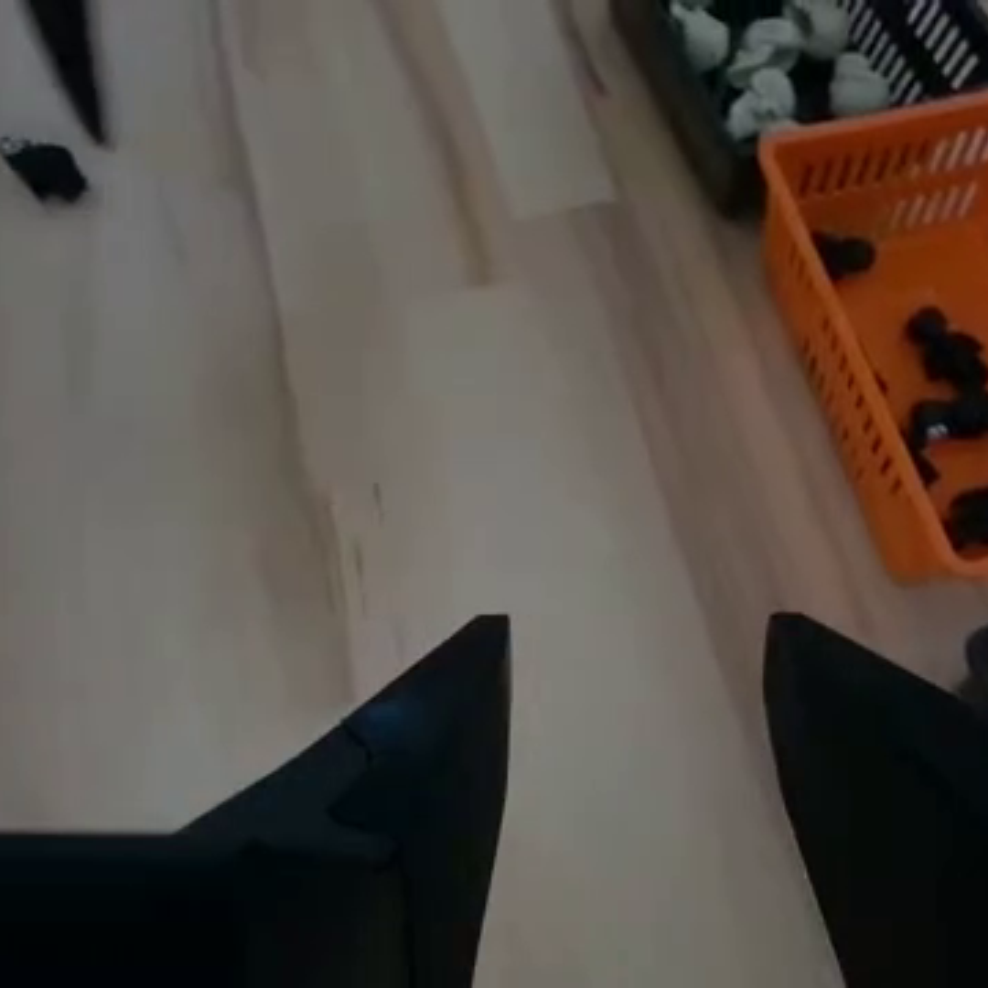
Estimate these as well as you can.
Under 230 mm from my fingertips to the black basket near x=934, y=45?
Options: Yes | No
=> No
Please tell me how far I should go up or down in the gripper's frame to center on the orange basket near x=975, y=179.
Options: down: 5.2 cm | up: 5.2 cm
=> up: 5.2 cm
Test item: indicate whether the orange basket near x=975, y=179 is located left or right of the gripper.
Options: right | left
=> right
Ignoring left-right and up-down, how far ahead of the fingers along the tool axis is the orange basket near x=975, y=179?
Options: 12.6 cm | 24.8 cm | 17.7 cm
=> 24.8 cm
